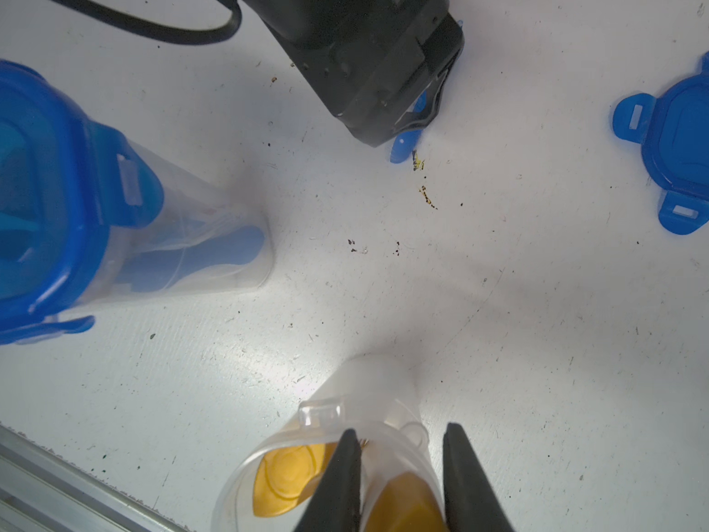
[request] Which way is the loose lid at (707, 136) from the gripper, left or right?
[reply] right
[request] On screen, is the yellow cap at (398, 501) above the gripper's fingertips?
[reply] no
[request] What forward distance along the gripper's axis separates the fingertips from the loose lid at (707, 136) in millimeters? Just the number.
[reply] 177
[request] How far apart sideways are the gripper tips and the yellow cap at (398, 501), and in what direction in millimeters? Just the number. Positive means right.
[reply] 2
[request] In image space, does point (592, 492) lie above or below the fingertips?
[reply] below
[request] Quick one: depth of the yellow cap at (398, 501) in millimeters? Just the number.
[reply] 74
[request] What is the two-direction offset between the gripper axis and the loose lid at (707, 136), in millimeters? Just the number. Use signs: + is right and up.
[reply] [228, 72]
